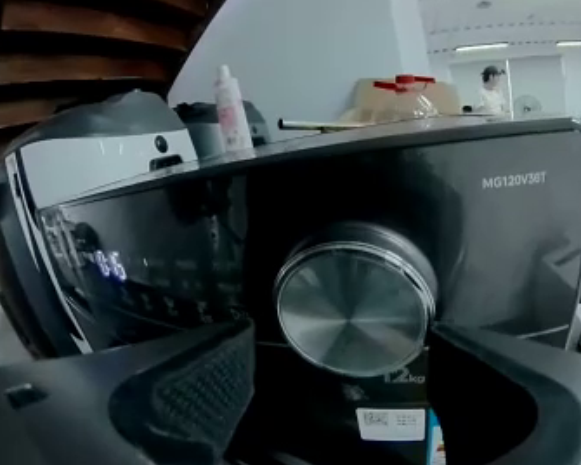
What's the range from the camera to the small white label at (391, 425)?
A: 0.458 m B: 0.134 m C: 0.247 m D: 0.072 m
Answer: B
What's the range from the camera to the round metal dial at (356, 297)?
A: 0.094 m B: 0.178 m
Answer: A
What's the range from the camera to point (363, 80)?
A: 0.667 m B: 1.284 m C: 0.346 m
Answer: B
